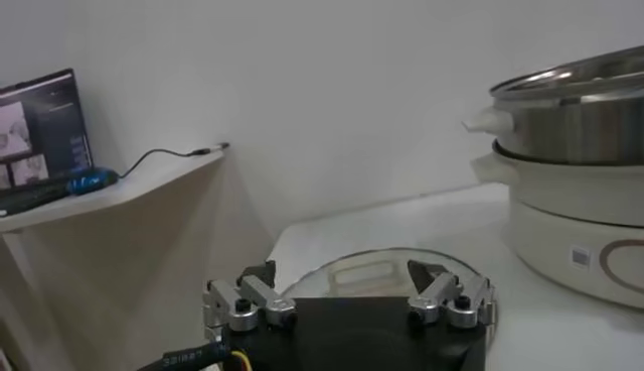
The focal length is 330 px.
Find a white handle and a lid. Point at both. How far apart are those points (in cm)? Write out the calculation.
White handle: pixel (490, 121), depth ≈ 36.0 cm
Lid: pixel (574, 85), depth ≈ 27.5 cm
Difference in the image plane ≈ 3.1 cm
Depth difference = 36.0 - 27.5 = 8.5 cm
Distance = sqrt(difference in the image plane^2 + depth difference^2) = sqrt(3.1^2 + 8.5^2) = 9.0 cm
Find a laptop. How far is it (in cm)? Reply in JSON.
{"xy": [45, 154], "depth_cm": 76.4}
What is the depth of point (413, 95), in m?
0.680
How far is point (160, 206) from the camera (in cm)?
83.2
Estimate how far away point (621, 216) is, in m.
0.283
